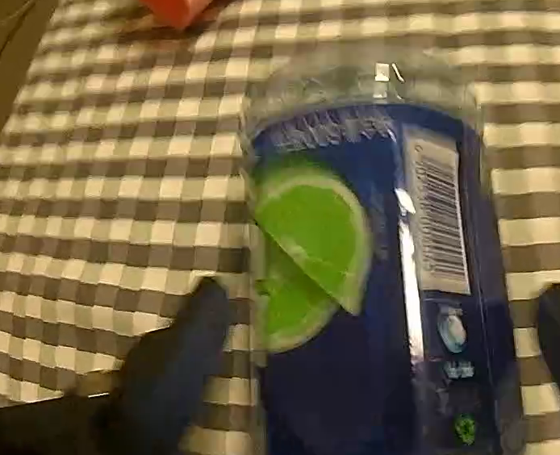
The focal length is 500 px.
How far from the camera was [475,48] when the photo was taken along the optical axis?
18.1cm

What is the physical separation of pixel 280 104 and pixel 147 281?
0.103 meters

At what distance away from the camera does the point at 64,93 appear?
0.244 metres

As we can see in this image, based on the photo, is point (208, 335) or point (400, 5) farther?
point (400, 5)

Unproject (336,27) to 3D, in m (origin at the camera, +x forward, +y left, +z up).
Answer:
(0.206, -0.023, 0.088)

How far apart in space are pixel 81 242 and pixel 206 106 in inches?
3.16

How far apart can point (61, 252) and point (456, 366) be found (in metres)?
0.175

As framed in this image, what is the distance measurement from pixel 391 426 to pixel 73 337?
0.148 meters

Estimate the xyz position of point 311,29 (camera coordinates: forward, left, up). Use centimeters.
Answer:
(20.9, -1.2, 8.8)

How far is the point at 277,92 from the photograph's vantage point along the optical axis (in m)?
0.119

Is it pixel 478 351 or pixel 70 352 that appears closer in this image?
pixel 478 351

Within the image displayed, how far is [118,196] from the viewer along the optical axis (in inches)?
8.16

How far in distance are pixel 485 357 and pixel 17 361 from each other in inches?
7.60

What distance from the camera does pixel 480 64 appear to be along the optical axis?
17.8 centimetres

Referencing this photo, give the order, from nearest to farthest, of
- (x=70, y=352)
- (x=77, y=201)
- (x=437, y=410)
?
(x=437, y=410), (x=70, y=352), (x=77, y=201)

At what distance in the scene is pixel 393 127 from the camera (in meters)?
0.101

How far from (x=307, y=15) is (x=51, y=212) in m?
0.151

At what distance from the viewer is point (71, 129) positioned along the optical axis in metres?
0.232

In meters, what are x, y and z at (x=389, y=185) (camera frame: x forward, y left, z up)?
(0.098, -0.022, 0.008)

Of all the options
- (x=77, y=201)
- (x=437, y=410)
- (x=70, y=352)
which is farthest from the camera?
(x=77, y=201)

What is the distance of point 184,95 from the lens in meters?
0.216

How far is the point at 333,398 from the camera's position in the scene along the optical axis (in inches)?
3.64

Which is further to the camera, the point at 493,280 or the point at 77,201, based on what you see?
the point at 77,201
